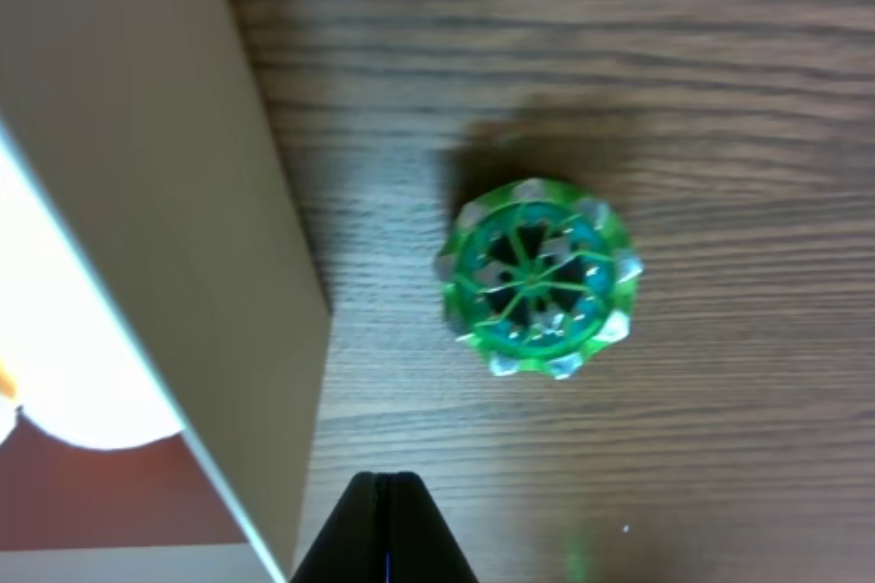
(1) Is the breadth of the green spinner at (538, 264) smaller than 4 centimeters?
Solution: no
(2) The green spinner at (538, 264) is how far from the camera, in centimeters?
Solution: 14.9
